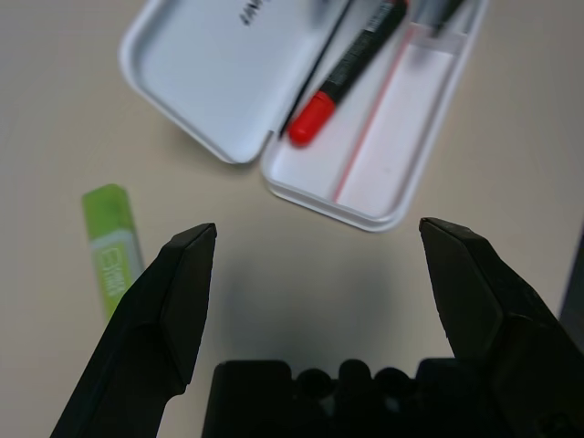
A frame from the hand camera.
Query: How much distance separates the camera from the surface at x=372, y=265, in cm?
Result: 19.3
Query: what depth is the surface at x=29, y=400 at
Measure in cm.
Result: 18.8
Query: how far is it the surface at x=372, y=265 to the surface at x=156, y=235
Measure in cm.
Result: 12.5
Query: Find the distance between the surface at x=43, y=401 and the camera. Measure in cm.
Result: 18.7
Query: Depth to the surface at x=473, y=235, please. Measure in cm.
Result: 9.7
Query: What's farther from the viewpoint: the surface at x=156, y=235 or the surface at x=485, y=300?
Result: surface at x=156, y=235
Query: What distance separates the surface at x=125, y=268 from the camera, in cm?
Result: 20.2
